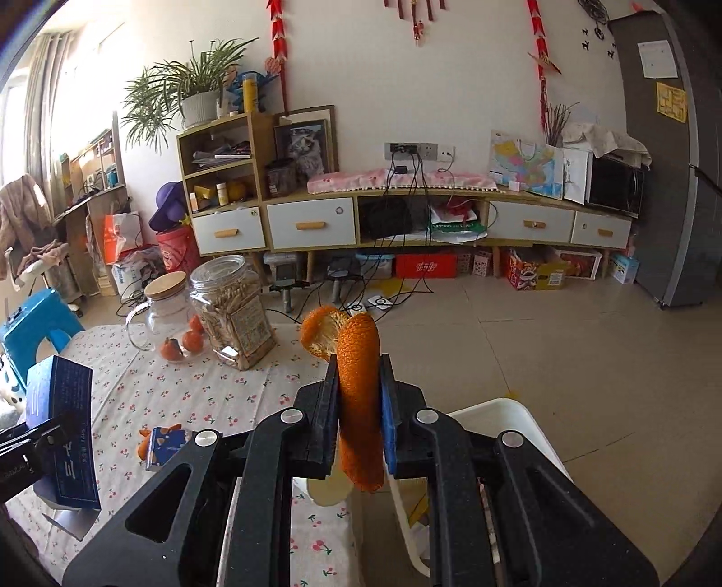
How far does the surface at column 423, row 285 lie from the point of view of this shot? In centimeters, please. 120.0 cm
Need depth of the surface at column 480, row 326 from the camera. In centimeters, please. 92.8 cm
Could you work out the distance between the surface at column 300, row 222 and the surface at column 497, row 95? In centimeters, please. 114.5 cm
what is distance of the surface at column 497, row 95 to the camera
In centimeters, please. 98.1 cm
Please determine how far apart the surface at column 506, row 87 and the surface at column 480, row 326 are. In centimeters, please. 117.6 cm
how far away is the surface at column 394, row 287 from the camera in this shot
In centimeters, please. 119.4 cm
